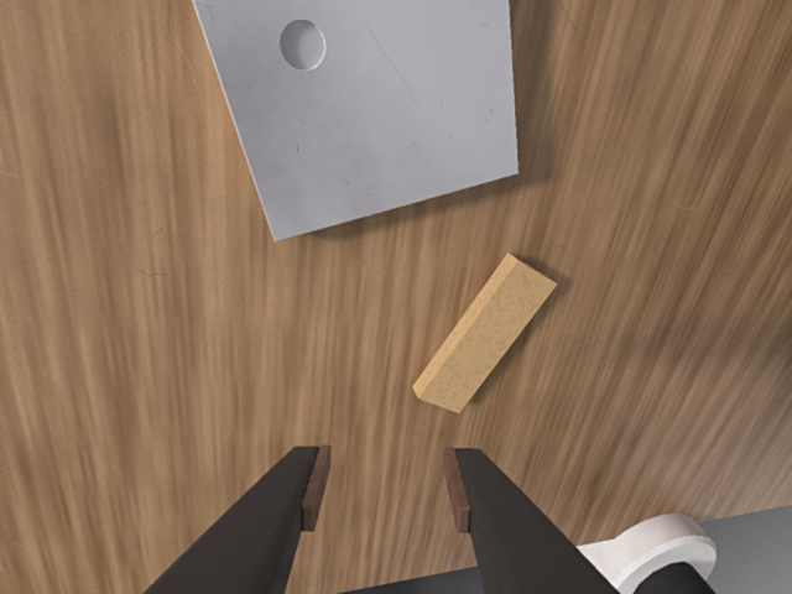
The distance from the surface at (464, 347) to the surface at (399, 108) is 9.9 cm.
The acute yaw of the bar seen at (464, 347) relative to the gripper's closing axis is 58°.
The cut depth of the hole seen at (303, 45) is 0.3 cm.
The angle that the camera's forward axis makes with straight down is 32°.
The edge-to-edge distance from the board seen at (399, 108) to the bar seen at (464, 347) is 3.6 cm.
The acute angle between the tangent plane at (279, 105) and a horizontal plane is 0°.
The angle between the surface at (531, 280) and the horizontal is 0°.
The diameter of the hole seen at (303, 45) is 1.2 cm.
